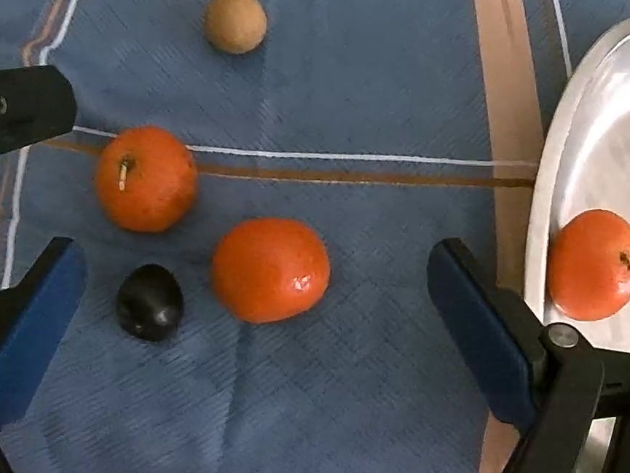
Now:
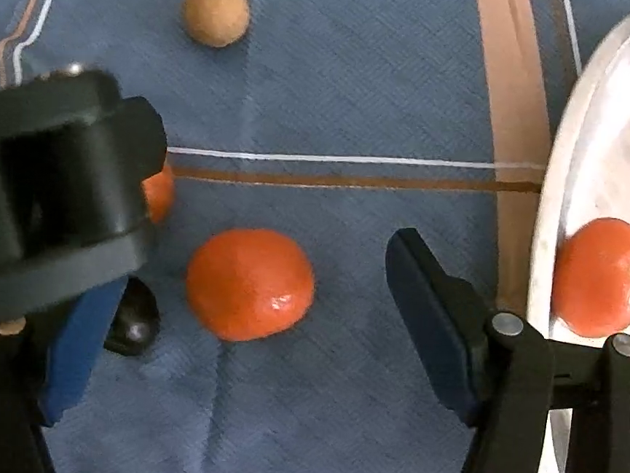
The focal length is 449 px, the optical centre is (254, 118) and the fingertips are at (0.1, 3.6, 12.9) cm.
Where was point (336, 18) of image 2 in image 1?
[345, 28]
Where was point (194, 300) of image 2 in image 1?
[216, 287]
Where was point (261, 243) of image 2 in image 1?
[278, 232]
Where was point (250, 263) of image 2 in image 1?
[267, 251]
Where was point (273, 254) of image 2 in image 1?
[288, 243]
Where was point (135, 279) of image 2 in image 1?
[160, 267]
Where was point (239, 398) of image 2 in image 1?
[257, 380]
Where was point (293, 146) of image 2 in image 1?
[307, 145]
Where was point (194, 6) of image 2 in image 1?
[216, 15]
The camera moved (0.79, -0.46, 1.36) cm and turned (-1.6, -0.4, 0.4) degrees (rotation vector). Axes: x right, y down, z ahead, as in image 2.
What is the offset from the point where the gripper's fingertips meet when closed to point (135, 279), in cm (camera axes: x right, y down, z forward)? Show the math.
Same point in image 1: (160, 267)
Lens distortion: too large to triangulate
Estimated depth: about 14.3 cm
Right of the camera: about -4.1 cm
Down from the camera: about 5.5 cm
Offset = (right, down, depth) - fingertips = (-4.1, 5.5, 14.3) - (0.1, 3.6, 12.9) = (-4.2, 1.9, 1.4) cm
Between the fingers? no
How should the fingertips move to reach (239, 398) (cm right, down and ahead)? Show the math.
Same point in image 1: (257, 380)
Lens distortion: too large to triangulate
Estimated depth: about 13.1 cm
Right of the camera: about -0.5 cm
Down from the camera: about 9.5 cm
Offset = (right, down, depth) - fingertips = (-0.5, 9.5, 13.1) - (0.1, 3.6, 12.9) = (-0.6, 5.9, 0.2) cm
Between the fingers? no
